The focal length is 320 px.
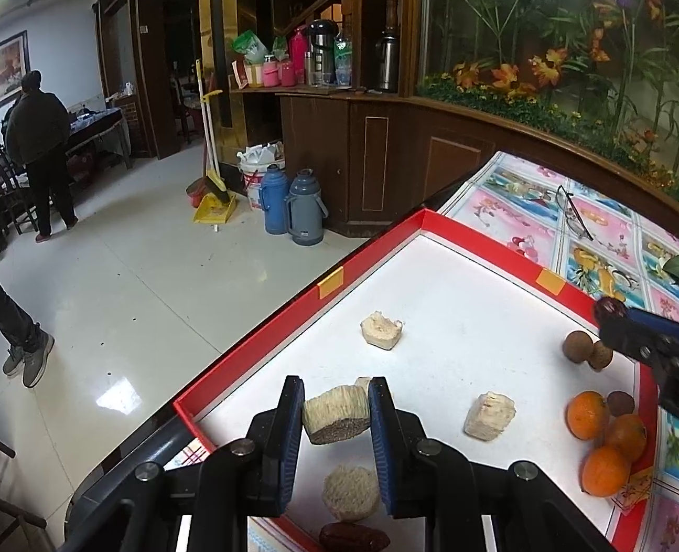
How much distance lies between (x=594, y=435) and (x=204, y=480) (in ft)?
0.676

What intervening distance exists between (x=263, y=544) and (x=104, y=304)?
5.234 ft

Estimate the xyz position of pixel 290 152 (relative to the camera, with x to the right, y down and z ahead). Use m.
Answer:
(-0.241, -0.621, 1.530)

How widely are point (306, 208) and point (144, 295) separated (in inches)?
33.98

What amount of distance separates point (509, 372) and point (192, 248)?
166.6 cm

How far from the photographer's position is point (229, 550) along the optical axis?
1.54 inches

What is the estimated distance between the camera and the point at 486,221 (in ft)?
1.108

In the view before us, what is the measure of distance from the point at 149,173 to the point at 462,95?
267.9cm

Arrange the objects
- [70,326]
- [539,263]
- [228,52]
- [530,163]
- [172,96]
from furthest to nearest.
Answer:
[172,96] → [228,52] → [70,326] → [530,163] → [539,263]

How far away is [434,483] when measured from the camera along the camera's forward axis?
0.060 metres

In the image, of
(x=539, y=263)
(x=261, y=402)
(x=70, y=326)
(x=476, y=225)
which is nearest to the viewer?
(x=261, y=402)

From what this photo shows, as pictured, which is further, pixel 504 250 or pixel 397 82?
pixel 397 82

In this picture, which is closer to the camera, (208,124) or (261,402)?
(261,402)

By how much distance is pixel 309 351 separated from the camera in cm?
19.2

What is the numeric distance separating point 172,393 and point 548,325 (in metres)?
1.105

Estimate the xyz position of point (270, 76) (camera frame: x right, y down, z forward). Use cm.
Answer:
(-33.9, -101.2, 138.9)

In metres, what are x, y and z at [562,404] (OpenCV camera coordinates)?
(0.148, 0.080, 0.163)

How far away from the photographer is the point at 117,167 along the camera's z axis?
2830mm

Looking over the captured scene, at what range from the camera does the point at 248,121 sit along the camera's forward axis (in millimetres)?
1702

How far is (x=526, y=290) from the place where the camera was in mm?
244

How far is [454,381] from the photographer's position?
0.179 m

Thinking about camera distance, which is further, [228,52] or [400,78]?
[228,52]

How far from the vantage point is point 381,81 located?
1273 mm
